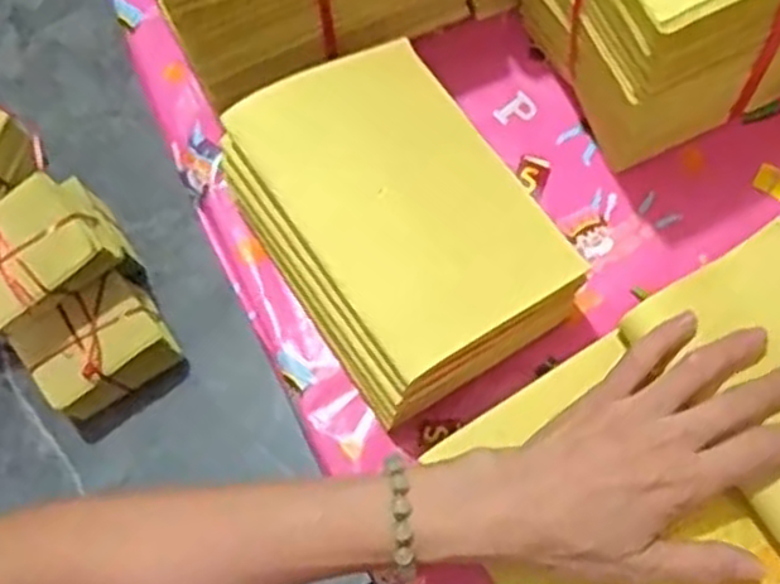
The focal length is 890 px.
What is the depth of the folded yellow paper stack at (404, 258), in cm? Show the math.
Opposite edges: (300, 72), (495, 365)
True size ≈ 18.4 cm
Size in the image = √((495 − 300)² + (365 − 72)²) = 352 px
Distance = focal length × true size / size in the image = 890 × 18.4 / 352 = 46.5 cm
